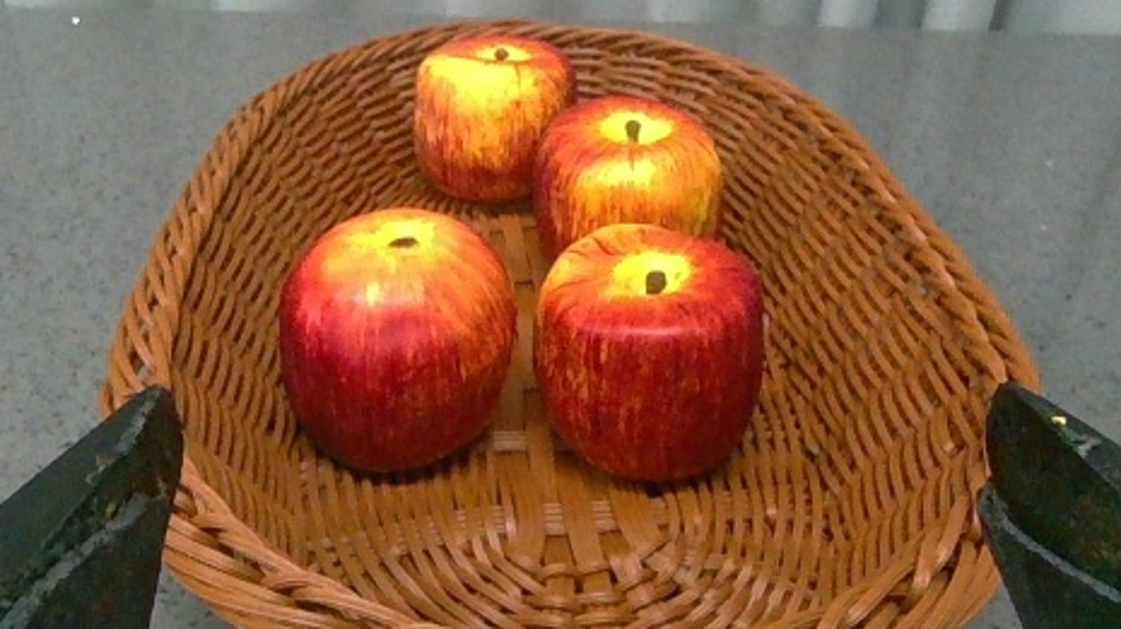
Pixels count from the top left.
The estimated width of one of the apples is 0.06 m.
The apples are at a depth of 0.25 m.
